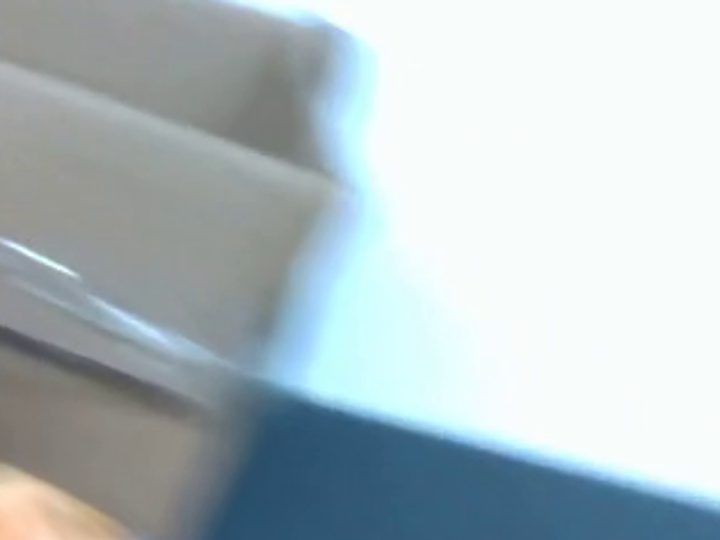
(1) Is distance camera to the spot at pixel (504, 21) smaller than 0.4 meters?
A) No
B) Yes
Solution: A)
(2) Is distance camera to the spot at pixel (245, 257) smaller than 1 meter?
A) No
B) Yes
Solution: B)
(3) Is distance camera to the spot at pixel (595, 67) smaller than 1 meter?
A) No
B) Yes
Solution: B)
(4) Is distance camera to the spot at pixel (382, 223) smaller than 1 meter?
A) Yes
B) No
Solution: A)
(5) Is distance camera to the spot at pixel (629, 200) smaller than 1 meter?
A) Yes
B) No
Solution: A)
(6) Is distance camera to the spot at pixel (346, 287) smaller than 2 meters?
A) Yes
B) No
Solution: A)
